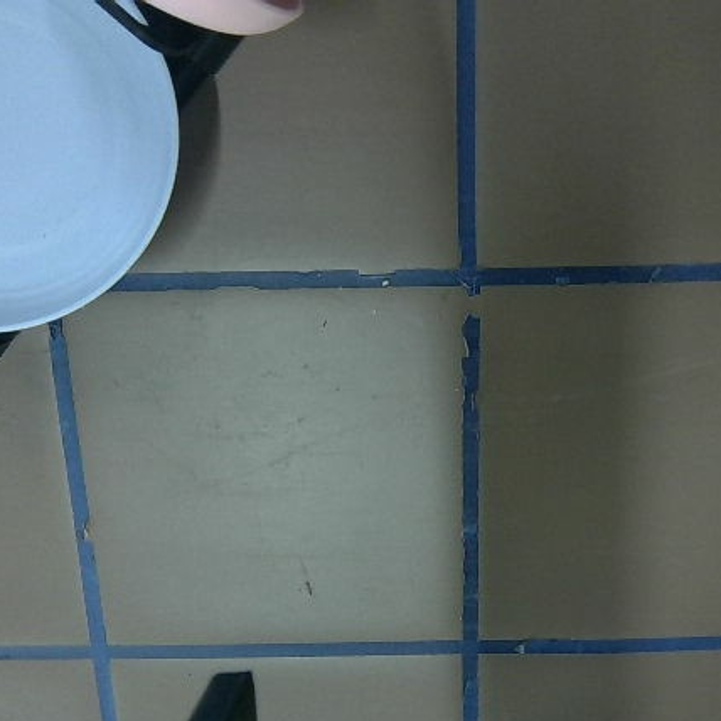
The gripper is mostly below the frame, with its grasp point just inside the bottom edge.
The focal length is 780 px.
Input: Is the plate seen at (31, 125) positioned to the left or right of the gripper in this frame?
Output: left
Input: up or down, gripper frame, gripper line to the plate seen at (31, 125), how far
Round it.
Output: up by 18cm
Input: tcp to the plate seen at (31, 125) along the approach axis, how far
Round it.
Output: 27cm
